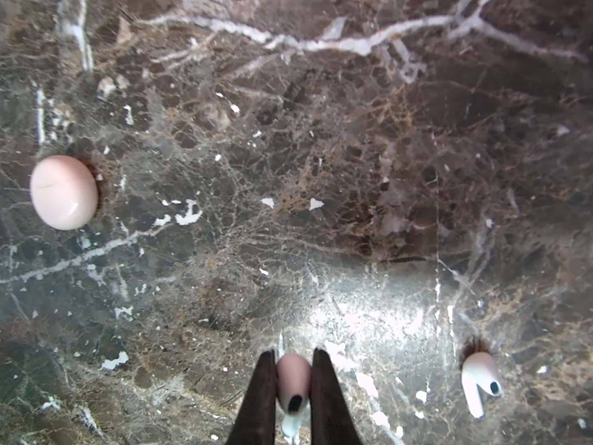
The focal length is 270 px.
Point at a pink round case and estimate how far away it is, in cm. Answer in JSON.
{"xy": [63, 192], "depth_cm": 18.7}
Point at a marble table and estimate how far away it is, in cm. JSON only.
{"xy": [368, 146], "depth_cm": 14.0}
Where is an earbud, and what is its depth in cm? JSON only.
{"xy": [293, 379], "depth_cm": 8.1}
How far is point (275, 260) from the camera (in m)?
0.164
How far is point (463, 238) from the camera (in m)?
0.132
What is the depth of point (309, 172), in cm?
15.1
